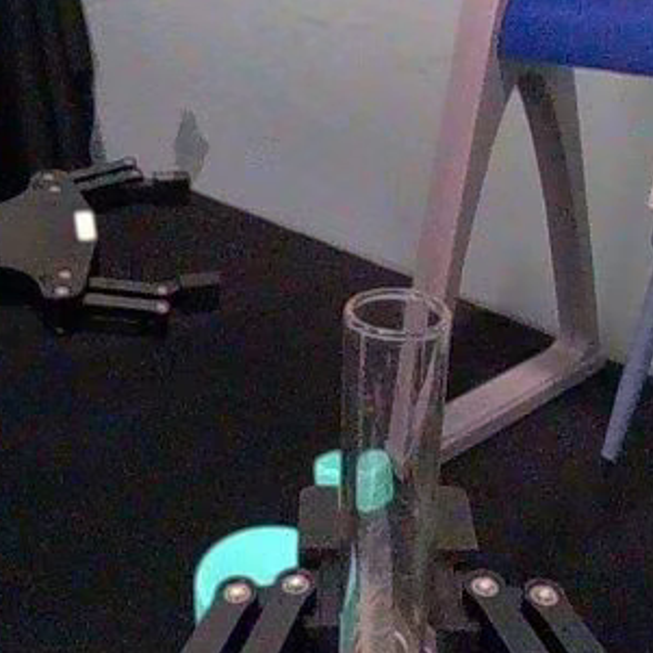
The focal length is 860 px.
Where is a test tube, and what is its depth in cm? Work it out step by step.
Location: (400, 404)
Endpoints: (341, 485), (435, 488)
Span in pixels = √((435 - 341)² + (488 - 485)²) = 94 px
Physical span ≈ 1.5 cm
Depth = focal length · physical span / span in pixels = 860 · 1.5 / 94 = 13.7 cm
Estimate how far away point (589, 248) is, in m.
0.484
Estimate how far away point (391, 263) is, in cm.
68.2
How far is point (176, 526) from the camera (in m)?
0.401
